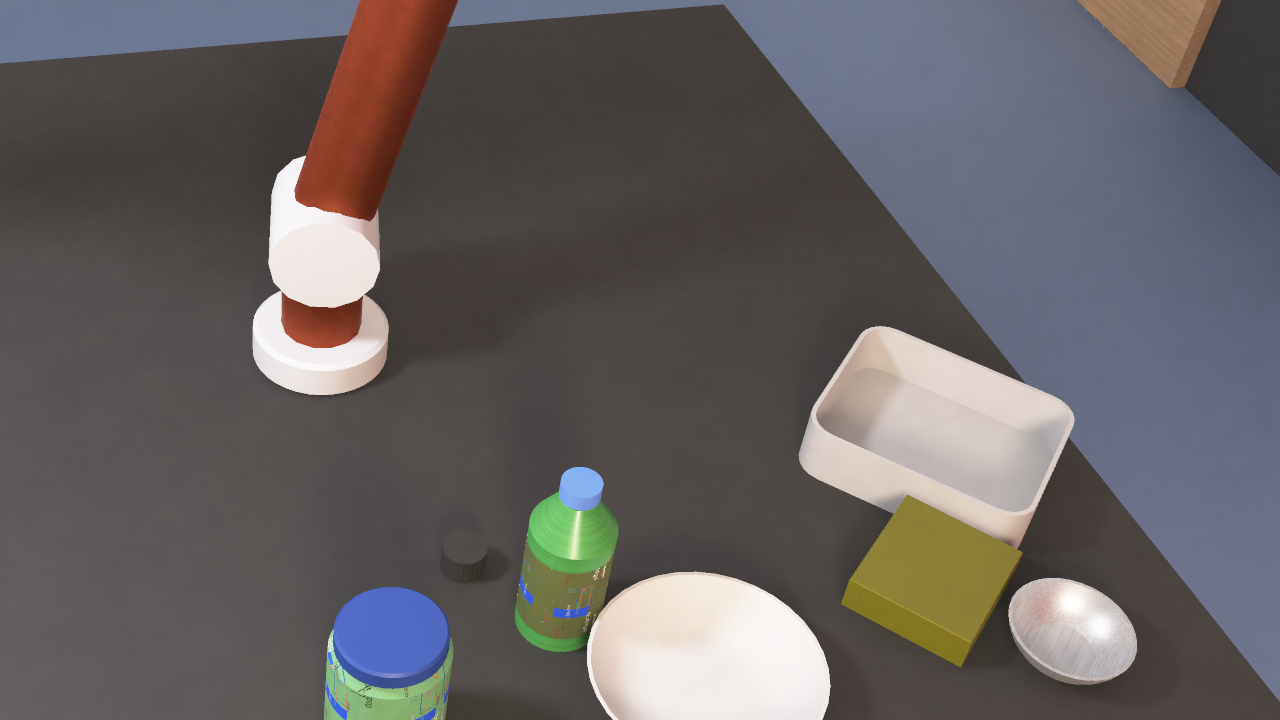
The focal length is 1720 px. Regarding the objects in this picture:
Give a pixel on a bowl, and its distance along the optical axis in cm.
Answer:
[1071, 631], 136.6 cm

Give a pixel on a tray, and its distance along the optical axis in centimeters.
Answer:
(935, 434), 151.9 centimeters

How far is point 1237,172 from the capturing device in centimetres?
312.8

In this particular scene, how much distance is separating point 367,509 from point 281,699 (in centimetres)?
19.3

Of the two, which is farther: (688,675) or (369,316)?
(369,316)

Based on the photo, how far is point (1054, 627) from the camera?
1.367m

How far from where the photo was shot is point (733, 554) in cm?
137.9

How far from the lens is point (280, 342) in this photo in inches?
56.38

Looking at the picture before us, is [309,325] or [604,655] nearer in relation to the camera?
[604,655]

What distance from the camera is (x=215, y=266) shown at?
5.070ft

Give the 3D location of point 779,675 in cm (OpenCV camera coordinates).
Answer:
(10.4, 23.4, 128.0)

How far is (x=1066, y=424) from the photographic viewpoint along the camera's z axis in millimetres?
1497

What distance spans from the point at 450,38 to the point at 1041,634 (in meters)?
0.938

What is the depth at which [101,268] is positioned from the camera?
4.987 feet

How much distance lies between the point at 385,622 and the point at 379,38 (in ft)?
1.389

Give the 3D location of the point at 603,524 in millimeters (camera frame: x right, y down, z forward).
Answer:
(-26, 116, 1219)

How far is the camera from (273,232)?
1360 millimetres

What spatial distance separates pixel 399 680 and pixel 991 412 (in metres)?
0.665

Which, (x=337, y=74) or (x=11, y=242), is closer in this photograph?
(x=337, y=74)
